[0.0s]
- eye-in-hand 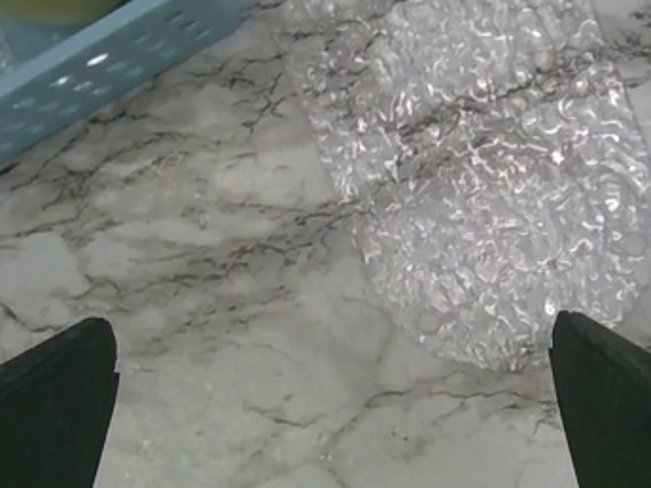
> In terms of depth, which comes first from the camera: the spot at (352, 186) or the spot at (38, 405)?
Comparing how far the spot at (352, 186) and the spot at (38, 405) are from the camera, the nearer is the spot at (38, 405).
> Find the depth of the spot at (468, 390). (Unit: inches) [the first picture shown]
The picture puts the spot at (468, 390) at a depth of 11.5 inches.
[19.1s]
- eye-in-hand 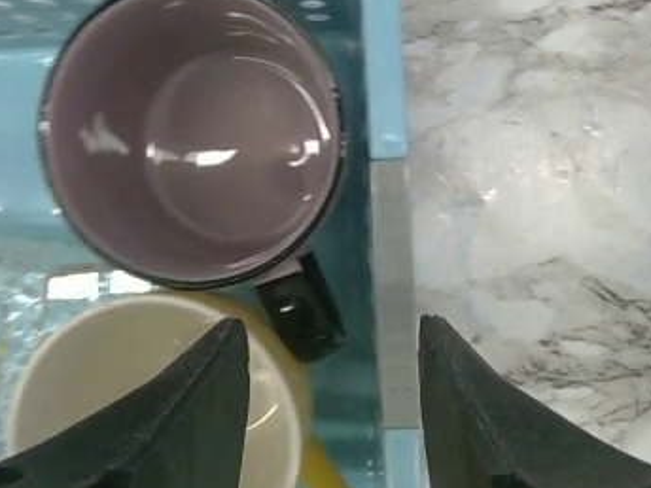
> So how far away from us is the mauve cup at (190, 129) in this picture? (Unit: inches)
The mauve cup at (190, 129) has a depth from the camera of 10.3 inches.
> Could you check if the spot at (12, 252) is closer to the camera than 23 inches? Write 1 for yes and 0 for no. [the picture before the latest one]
1
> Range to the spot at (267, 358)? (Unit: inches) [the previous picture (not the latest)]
The picture puts the spot at (267, 358) at a depth of 11.9 inches.
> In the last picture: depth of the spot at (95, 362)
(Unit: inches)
The camera's distance to the spot at (95, 362) comes out to 8.4 inches.
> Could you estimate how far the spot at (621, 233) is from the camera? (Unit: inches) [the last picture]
The scene depth at the spot at (621, 233) is 11.4 inches.
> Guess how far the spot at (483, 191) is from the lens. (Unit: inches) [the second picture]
By my estimate, the spot at (483, 191) is 11.6 inches from the camera.
